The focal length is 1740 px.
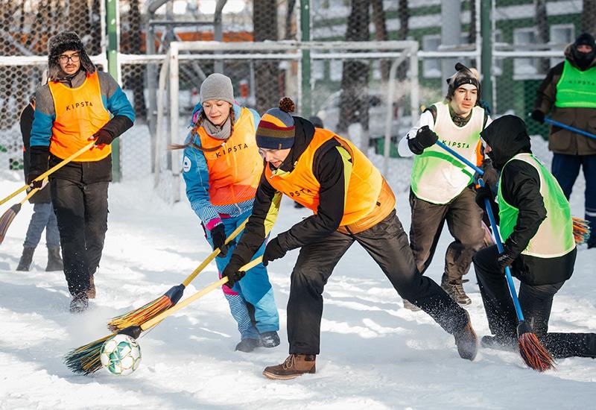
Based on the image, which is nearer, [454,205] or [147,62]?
[454,205]

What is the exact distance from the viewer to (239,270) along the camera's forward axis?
9098 millimetres

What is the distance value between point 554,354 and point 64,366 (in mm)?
2696

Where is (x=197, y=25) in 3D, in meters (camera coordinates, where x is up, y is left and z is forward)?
(2.73, 1.54, 26.43)

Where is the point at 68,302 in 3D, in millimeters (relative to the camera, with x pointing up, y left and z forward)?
(-735, 1732, 13136)

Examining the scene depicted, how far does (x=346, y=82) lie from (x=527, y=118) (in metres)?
3.95

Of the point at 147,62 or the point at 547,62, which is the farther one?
the point at 547,62

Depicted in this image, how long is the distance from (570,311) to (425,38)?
49.1 m

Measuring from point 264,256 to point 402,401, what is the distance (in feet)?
3.92

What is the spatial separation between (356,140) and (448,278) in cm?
2494

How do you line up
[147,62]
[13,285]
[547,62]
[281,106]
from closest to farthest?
[281,106] → [13,285] → [147,62] → [547,62]

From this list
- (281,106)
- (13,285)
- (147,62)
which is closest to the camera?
(281,106)

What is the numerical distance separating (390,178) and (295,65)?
19.2ft

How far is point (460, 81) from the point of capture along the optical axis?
38.2 feet

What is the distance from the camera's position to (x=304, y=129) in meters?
8.54

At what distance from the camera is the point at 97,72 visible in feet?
40.9

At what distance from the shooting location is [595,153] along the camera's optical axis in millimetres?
16075

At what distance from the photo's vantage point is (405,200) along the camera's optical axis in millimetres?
22436

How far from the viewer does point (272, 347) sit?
1047cm

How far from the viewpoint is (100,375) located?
9207mm

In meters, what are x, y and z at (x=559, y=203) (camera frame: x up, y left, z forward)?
(0.01, -1.38, 9.17)

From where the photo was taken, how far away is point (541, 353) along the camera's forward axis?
884cm

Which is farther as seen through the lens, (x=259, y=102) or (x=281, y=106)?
(x=259, y=102)
